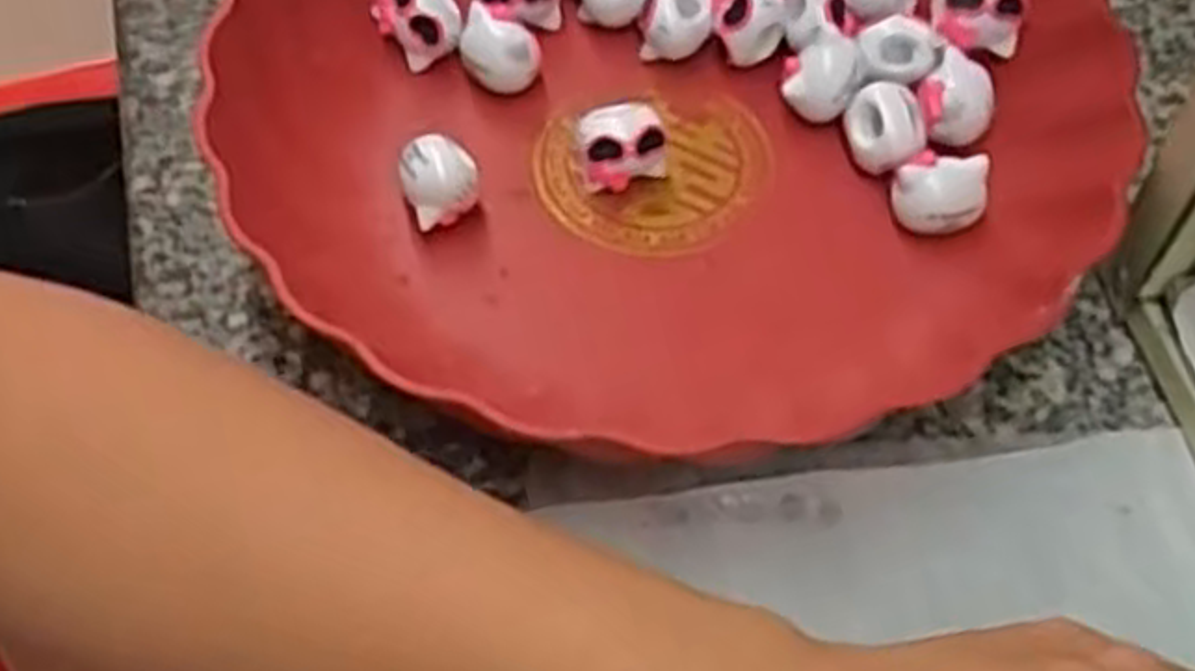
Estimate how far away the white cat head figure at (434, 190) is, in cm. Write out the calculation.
Opposite edges: (432, 133), (432, 233)
Physical span ≈ 2.9 cm
Span in pixels = 233 - 133 = 100 px
Focal length ≈ 1350 px
Depth = focal length × physical span / span in pixels = 1350 × 2.9 / 100 = 39.1 cm
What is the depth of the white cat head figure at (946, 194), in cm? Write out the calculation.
Opposite edges: (888, 194), (989, 194)
Physical span ≈ 2.8 cm
Span in pixels = 989 - 888 = 101 px
Depth = focal length × physical span / span in pixels = 1350 × 2.8 / 101 = 37.4 cm
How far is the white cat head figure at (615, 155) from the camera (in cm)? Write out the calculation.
Opposite edges: (575, 149), (668, 149)
Physical span ≈ 2.7 cm
Span in pixels = 668 - 575 = 93 px
Depth = focal length × physical span / span in pixels = 1350 × 2.7 / 93 = 39.2 cm
